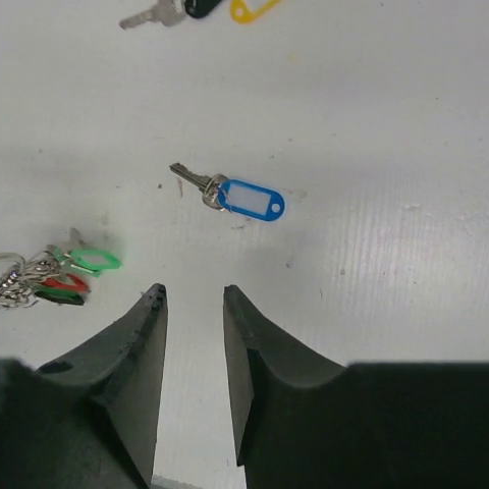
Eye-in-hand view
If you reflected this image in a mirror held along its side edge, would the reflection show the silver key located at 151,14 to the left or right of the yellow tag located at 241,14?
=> right
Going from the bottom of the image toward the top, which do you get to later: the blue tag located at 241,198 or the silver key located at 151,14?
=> the silver key
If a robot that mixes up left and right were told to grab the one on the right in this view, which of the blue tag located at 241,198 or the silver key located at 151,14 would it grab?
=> the silver key
